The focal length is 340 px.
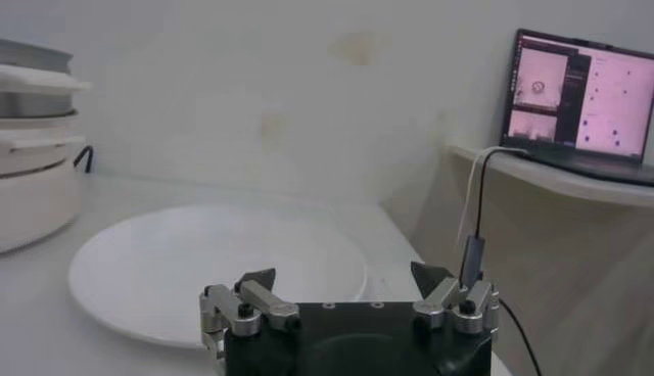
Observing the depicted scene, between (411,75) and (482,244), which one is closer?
(482,244)

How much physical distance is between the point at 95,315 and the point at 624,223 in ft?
3.451

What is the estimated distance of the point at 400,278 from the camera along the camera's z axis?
1.458ft

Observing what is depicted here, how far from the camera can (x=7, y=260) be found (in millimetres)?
362

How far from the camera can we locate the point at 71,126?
0.410m

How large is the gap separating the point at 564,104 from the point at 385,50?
0.409m

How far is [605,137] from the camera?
74.0 centimetres

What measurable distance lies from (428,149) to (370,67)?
219 mm

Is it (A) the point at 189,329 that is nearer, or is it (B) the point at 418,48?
(A) the point at 189,329

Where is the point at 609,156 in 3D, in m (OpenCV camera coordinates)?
(0.616, -0.082, 0.732)

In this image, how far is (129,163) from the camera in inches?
27.31

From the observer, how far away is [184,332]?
0.276 metres

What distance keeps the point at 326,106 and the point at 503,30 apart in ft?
1.335

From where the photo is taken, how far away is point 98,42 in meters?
0.647

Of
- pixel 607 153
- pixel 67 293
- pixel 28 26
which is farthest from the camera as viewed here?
pixel 607 153

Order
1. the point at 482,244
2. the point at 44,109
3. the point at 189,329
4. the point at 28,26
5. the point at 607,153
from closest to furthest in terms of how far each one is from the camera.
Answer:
the point at 189,329 < the point at 44,109 < the point at 482,244 < the point at 28,26 < the point at 607,153

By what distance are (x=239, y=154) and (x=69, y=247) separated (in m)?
0.365

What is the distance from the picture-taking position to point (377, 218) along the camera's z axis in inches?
26.34

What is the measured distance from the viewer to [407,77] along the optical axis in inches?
27.81

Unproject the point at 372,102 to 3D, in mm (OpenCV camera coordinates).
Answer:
(91, -193, 712)

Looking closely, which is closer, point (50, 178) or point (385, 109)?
point (50, 178)

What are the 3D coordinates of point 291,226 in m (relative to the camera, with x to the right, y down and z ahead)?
(-0.058, 0.049, 0.520)

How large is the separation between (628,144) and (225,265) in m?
0.894
